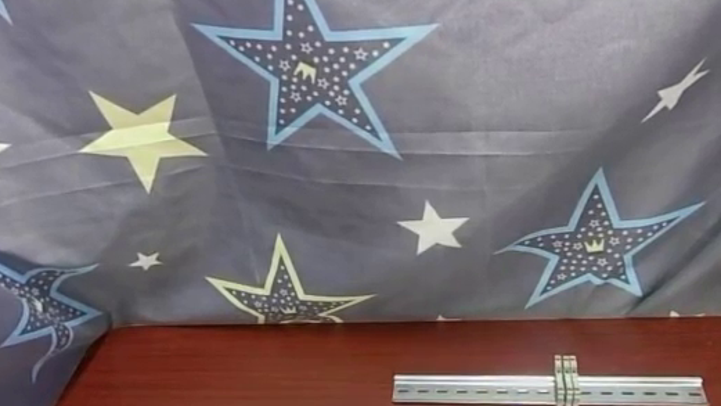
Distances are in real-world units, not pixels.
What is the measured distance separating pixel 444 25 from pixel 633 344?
1.409ft

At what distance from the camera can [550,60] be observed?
0.49 m

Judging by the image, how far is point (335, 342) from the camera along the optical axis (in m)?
0.76

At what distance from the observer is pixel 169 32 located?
57.1 cm

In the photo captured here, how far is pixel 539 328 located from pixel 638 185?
216 millimetres

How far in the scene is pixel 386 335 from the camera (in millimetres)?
759

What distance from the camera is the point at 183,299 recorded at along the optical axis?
0.79 meters

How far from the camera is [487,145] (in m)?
0.54

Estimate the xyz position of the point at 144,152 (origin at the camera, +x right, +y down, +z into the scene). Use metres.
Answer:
(-0.200, -0.051, 0.639)

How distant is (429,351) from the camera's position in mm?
728

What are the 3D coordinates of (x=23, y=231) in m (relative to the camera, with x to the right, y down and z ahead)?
(-0.325, 0.032, 0.661)

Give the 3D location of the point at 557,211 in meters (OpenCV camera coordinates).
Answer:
(0.179, 0.009, 0.611)

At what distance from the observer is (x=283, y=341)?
0.77m

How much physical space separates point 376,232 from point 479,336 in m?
0.20

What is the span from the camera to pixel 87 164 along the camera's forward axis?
0.65m
